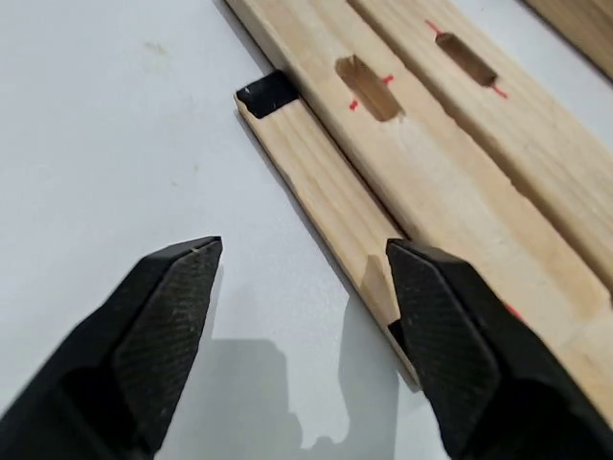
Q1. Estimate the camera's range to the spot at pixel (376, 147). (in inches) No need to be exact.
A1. 5 in

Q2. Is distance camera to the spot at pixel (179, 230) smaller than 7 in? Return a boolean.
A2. true

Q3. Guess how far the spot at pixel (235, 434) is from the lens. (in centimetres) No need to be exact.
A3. 10 cm

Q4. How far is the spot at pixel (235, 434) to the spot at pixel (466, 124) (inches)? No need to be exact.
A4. 6 in

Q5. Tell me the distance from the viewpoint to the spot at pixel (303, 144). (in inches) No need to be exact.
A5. 5 in

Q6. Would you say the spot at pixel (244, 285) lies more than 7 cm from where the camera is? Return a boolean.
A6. true

